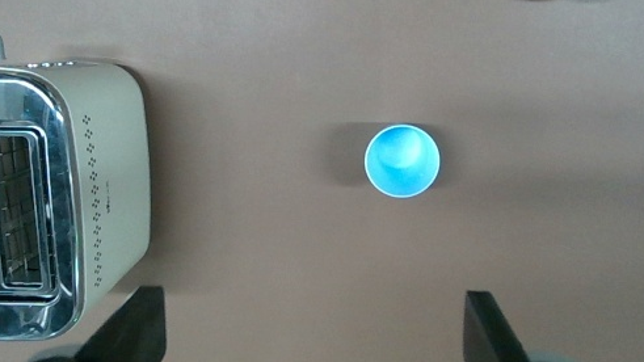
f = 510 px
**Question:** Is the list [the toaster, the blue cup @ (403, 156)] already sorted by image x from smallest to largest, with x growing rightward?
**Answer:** Yes

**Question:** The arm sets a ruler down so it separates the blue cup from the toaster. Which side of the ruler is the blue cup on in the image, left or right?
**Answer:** Right

